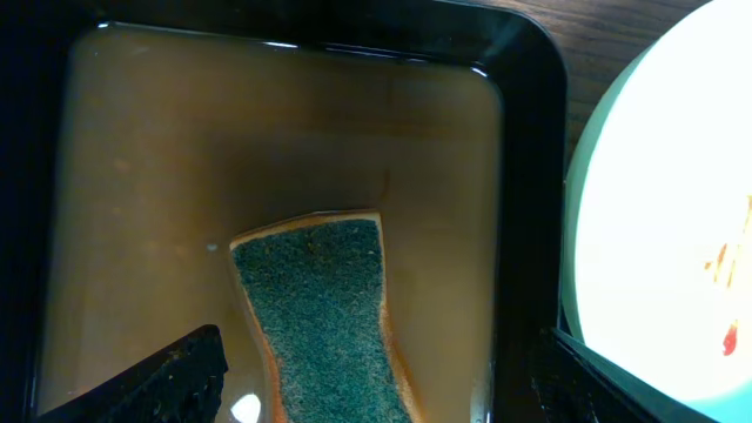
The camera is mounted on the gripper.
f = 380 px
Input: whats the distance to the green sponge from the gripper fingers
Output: 4 centimetres
